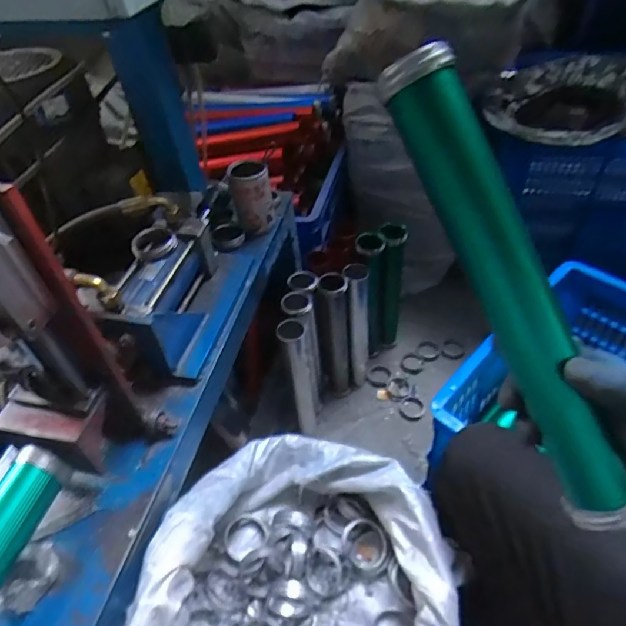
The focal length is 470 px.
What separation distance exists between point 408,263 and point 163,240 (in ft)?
2.66

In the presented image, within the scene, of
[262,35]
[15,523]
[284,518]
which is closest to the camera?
[15,523]

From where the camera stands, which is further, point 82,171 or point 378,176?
point 378,176

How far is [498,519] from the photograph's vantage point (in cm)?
50.3

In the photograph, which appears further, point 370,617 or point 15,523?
point 370,617

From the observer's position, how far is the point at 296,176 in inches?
44.15

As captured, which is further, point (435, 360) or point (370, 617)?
point (435, 360)

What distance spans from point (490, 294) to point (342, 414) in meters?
0.77

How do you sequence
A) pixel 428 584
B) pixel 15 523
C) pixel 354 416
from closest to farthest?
1. pixel 15 523
2. pixel 428 584
3. pixel 354 416

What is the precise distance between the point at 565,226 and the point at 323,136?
60.1 cm

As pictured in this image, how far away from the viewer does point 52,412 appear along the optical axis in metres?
0.47

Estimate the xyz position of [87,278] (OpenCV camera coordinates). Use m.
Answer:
(-0.256, -0.039, 0.536)

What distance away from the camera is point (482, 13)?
0.81 meters

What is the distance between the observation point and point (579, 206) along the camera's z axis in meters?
1.01

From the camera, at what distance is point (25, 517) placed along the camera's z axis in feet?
1.42

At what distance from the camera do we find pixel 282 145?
1002 millimetres

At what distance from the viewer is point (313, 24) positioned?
1206 millimetres

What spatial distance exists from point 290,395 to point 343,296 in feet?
0.76

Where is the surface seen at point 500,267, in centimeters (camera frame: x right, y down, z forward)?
(14.4, -3.5, 36.1)

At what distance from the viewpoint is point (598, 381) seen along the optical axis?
1.036 ft

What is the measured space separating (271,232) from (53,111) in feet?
1.19

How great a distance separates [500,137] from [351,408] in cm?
65.4

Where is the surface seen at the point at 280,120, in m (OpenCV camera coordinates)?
(-0.072, -0.423, 1.036)
